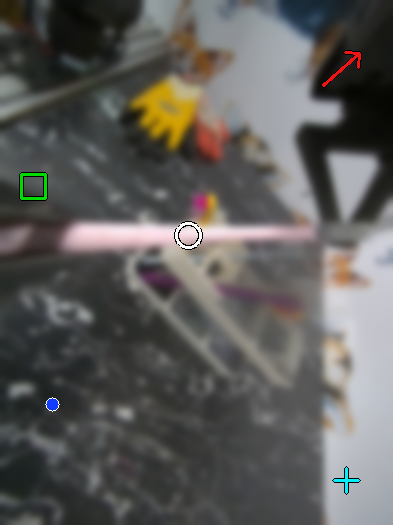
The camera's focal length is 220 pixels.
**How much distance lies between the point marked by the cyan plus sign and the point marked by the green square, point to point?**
roughly 689 mm

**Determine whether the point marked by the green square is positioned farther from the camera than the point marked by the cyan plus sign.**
no

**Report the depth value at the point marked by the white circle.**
roughly 100 mm

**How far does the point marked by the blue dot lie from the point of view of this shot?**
roughly 216 mm

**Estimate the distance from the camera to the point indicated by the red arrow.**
roughly 74 mm

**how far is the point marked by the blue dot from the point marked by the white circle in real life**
roughly 220 mm

